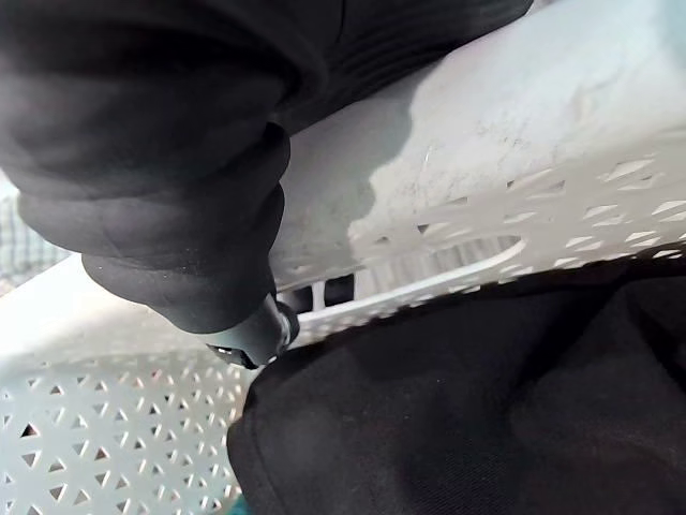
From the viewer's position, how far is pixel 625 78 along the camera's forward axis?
0.203ft

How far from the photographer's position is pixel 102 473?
16.7cm

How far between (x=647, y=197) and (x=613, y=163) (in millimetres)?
31

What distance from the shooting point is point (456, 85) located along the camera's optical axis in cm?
6.8

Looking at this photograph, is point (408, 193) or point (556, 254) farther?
point (556, 254)

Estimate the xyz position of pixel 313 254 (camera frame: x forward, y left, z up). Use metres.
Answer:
(0.092, 0.006, 0.005)

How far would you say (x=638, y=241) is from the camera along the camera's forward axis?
0.390 feet

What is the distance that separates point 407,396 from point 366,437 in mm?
26

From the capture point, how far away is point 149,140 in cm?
4.1

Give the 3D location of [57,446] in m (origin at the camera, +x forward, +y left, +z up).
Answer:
(0.155, 0.133, -0.085)

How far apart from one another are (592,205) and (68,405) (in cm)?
23.5

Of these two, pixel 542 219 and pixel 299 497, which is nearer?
pixel 542 219

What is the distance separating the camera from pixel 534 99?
0.065m

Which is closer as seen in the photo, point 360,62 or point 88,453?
point 360,62

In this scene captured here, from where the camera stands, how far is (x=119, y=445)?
178 millimetres

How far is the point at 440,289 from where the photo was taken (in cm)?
14.2

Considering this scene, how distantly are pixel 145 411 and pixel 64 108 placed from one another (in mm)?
206

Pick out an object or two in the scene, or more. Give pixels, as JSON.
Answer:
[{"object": "black cloth", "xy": [482, 408]}]
